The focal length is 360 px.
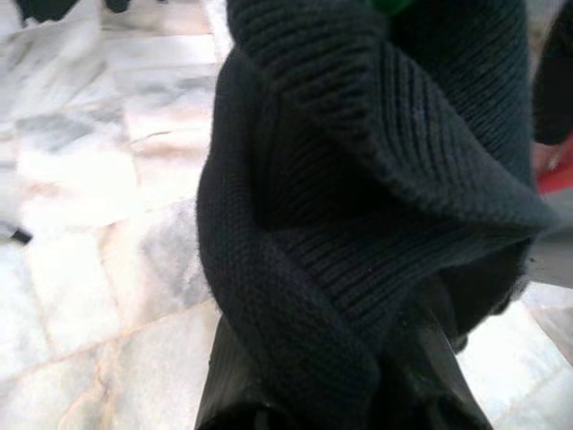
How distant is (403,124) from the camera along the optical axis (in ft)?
0.217

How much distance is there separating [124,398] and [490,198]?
0.800 meters

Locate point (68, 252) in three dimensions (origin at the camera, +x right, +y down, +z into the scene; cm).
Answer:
(-47.1, 7.3, 77.1)

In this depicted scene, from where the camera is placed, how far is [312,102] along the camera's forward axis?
0.211ft

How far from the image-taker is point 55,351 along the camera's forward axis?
70.2 cm

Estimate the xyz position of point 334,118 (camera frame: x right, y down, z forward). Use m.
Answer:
(0.008, -0.018, 0.064)

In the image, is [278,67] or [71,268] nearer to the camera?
[278,67]

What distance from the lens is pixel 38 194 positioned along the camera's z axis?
0.813 meters

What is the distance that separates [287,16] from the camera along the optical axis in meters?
0.065

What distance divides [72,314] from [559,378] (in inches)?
39.93

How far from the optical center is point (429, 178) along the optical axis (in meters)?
0.065

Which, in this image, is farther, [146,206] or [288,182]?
[146,206]

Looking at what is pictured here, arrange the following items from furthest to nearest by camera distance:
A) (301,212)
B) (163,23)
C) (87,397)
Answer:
1. (163,23)
2. (87,397)
3. (301,212)

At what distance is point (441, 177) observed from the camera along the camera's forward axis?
0.215ft

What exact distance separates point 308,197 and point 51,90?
1.093 m

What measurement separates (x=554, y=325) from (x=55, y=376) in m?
1.045

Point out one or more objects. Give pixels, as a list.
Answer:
- dark shirt [359,225]

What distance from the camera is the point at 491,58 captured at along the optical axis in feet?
0.204
